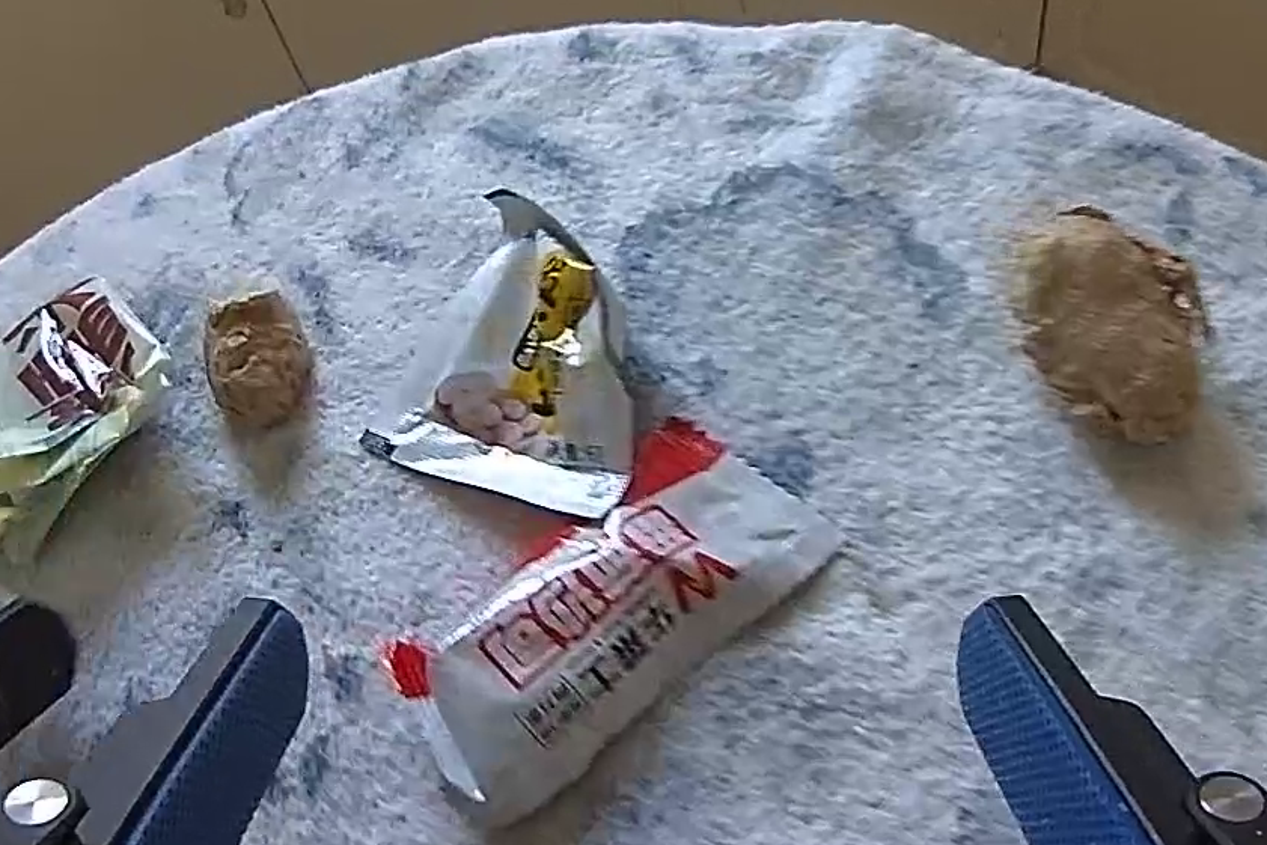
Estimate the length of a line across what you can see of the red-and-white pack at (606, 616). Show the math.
Real size: about 2.9 cm
Opposite edges: (548, 546), (668, 691)
Apparent size = sqrt((668 - 548)^2 + (691 - 546)^2) = 188 px
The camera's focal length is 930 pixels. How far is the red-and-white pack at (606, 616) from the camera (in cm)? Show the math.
Depth = focal length * real size / apparent size = 930 * 2.9 / 188 = 14.3 cm
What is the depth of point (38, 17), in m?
0.58
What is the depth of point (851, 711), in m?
0.12
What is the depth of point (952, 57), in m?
0.20
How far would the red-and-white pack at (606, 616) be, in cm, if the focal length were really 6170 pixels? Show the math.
Depth = focal length * real size / apparent size = 6170 * 2.9 / 188 = 95.2 cm
